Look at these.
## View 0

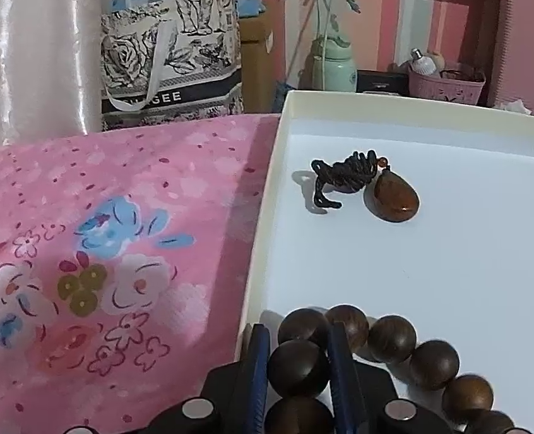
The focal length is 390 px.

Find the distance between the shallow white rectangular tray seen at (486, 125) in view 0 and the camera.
23.6cm.

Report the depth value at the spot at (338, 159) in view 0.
24.2cm.

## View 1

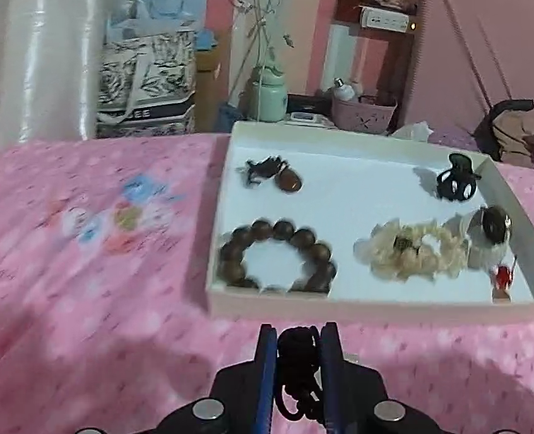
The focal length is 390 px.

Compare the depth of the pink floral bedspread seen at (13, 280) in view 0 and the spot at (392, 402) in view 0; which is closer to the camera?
The spot at (392, 402) in view 0.

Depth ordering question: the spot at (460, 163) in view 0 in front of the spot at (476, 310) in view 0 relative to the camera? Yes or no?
No.

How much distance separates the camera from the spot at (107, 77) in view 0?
56.4cm.

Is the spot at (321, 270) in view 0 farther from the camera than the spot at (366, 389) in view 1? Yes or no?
Yes.

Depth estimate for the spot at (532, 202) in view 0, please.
21.0cm.

